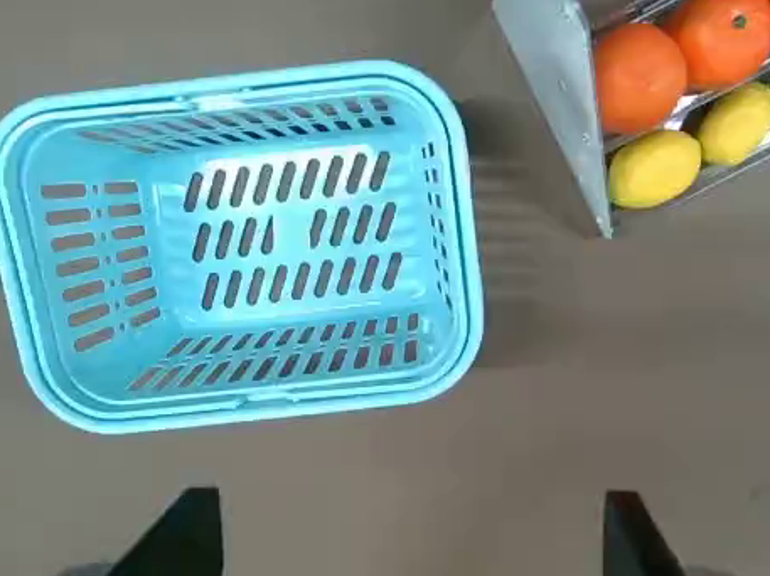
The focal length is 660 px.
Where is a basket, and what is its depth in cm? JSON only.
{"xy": [238, 411], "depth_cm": 45.6}
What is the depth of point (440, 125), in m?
0.429
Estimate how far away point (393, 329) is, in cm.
56.9
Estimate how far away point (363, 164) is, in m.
0.606
